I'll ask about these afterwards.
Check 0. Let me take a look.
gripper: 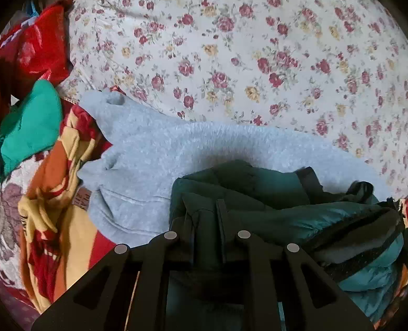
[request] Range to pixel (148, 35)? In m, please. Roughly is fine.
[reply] 0.22
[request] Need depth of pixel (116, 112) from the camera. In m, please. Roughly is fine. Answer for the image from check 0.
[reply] 0.22
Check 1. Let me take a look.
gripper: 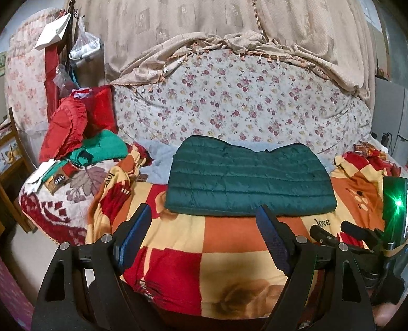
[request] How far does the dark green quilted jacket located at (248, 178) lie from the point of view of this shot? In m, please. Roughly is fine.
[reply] 0.36
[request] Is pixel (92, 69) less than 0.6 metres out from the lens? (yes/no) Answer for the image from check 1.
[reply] no
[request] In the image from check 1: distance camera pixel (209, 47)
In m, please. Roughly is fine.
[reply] 0.65
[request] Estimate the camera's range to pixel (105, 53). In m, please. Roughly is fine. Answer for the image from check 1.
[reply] 0.72
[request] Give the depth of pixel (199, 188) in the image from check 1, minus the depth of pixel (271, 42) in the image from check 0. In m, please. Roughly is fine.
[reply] 0.18
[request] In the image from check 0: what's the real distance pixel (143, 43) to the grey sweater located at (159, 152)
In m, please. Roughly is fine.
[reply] 0.23
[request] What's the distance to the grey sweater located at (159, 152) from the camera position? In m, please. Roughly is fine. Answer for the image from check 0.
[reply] 0.23
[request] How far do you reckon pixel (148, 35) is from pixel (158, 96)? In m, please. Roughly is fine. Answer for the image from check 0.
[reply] 0.14
